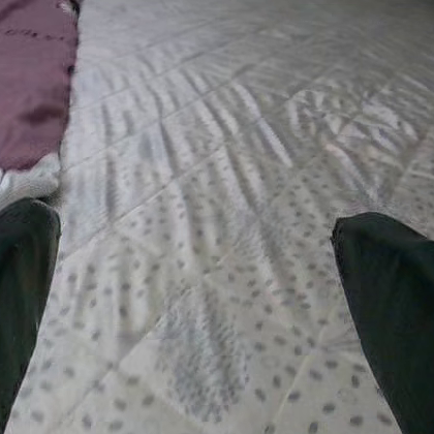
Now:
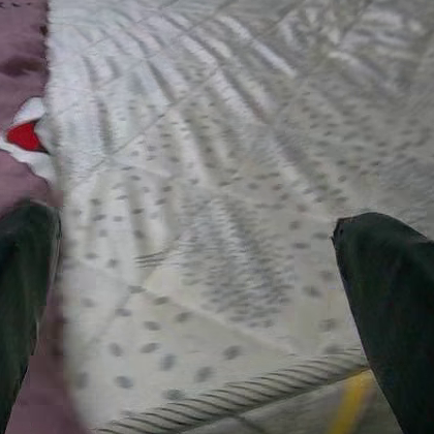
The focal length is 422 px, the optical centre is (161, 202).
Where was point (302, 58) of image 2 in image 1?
[300, 147]
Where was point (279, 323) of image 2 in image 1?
[228, 421]
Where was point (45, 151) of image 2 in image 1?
hidden
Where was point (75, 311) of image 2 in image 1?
[58, 378]
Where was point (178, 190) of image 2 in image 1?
[165, 270]
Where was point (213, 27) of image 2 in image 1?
[227, 95]
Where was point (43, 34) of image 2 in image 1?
[70, 75]
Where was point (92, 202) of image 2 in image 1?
[87, 269]
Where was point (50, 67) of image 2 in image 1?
[70, 112]
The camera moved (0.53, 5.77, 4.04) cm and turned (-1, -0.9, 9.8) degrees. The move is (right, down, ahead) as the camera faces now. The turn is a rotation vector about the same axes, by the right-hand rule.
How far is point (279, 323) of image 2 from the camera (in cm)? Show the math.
Same point in image 1: (228, 421)
Lens distortion: small
Without the rotation = (228, 421) rotated by (1, 0.9, -9.8) degrees = (270, 397)
Shift in y = 397 - 323 = 74 px
Pixels from centre = 397 - 202 = 195 px
Depth = (focal length * move down - pixels from centre * move ahead) / shift = (422 * 5.77 - 195 * 4.04) / 74 = (2434.94 - 787.8) / 74 = 1647.14 / 74 = 22.3 cm
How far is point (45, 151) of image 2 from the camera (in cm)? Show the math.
Same point in image 1: hidden, so can't triangulate
Estimated depth ~ 31.5 cm
